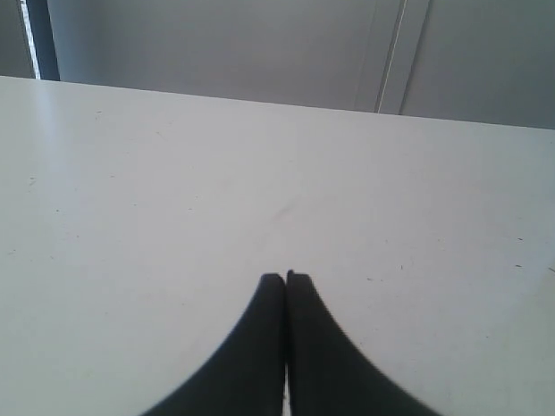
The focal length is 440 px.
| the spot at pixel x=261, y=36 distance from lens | 97.8 cm |
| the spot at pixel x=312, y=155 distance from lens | 57.9 cm |
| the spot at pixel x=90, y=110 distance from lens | 62.2 cm |
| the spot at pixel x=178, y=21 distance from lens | 96.2 cm |
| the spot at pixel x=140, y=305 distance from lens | 33.0 cm |
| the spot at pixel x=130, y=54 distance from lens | 100.0 cm |
